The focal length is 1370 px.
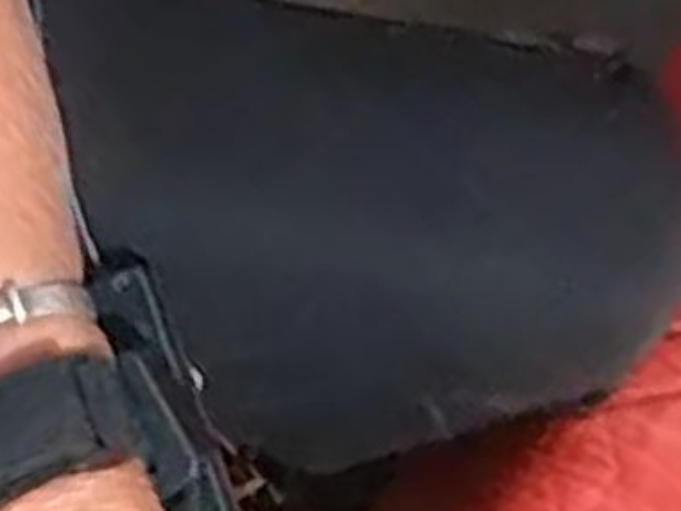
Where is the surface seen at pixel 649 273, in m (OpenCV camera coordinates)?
(0.073, 0.004, 0.343)

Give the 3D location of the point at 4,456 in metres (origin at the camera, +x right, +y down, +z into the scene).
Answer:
(-0.069, 0.041, 0.274)

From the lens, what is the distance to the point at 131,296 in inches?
13.26

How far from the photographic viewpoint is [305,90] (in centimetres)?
36.7

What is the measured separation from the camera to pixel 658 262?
0.343 m

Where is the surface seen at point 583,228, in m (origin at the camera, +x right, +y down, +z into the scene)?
(0.059, -0.007, 0.350)

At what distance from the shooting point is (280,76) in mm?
369

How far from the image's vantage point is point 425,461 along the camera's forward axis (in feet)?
1.509

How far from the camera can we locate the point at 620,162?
352mm

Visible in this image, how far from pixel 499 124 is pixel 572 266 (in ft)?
0.135

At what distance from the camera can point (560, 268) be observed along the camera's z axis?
35.1 centimetres

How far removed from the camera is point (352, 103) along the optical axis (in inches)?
14.39

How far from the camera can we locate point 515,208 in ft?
1.167
